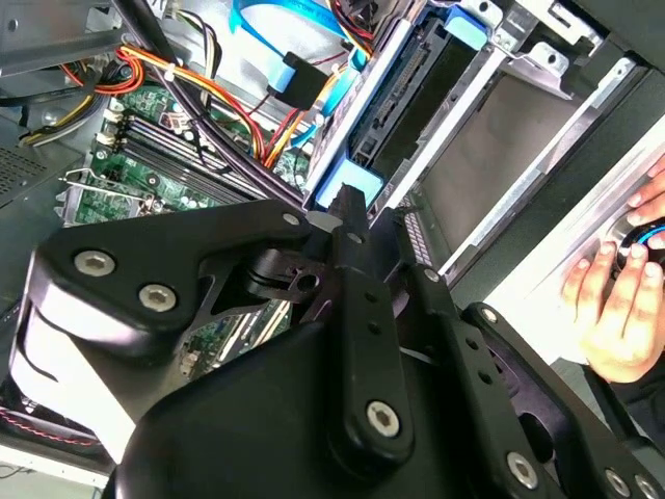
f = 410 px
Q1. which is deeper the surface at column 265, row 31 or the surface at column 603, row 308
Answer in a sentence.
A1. The surface at column 603, row 308 lies farther out.

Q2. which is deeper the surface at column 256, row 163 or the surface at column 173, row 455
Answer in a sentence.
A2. The surface at column 256, row 163 lies farther out.

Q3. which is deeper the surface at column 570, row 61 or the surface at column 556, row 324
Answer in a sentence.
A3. The surface at column 556, row 324 lies farther out.

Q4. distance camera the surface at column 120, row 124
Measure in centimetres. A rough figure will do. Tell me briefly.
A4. About 31 cm from the camera.

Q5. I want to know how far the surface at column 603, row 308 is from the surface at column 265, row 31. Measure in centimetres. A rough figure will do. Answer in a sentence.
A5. It comes to 38 cm.

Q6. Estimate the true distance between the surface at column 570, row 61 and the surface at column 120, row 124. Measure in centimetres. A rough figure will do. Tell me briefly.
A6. Estimated: 30 cm.

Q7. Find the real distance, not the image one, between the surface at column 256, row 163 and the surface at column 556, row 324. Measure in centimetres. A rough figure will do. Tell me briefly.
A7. roughly 37 cm

